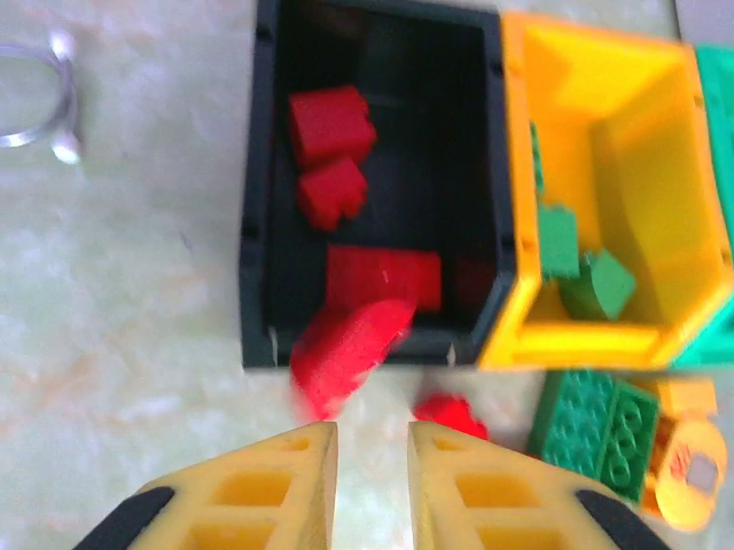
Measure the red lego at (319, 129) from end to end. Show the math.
True size ≈ 4.3 cm
Edge pixels: (292, 134), (368, 121)
Size in the image = √((368 - 292)² + (134 - 121)²) = 77 px
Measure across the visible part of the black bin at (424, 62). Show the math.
True size ≈ 11.8 cm
Edge pixels: (246, 182), (508, 182)
Size in the image = 508 - 246 = 262 px
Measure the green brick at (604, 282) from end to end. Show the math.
True size ≈ 4.3 cm
Edge pixels: (571, 316), (622, 265)
Size in the image = √((622 - 571)² + (316 - 265)²) = 72 px
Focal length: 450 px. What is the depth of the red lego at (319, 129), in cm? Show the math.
Distance from the camera = focal length × true size / size in the image = 450 × 4.3 / 77 = 25.1 cm
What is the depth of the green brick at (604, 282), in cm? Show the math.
Distance from the camera = focal length × true size / size in the image = 450 × 4.3 / 72 = 26.9 cm
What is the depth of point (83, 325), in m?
0.23
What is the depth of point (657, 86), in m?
0.26
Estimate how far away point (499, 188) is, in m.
0.21
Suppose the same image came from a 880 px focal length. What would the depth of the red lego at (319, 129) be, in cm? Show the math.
Distance from the camera = focal length × true size / size in the image = 880 × 4.3 / 77 = 49.1 cm
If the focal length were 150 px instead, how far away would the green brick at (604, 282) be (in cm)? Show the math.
Distance from the camera = focal length × true size / size in the image = 150 × 4.3 / 72 = 9.0 cm
